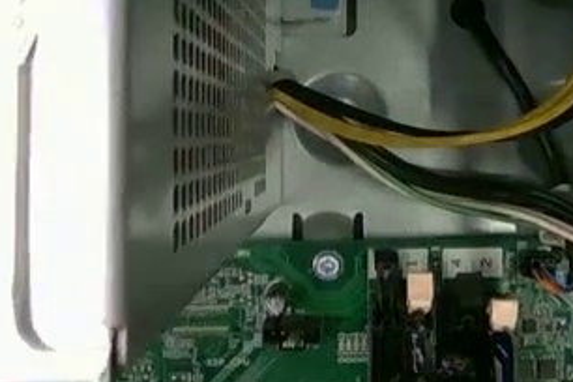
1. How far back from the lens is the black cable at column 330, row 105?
About 19 centimetres.
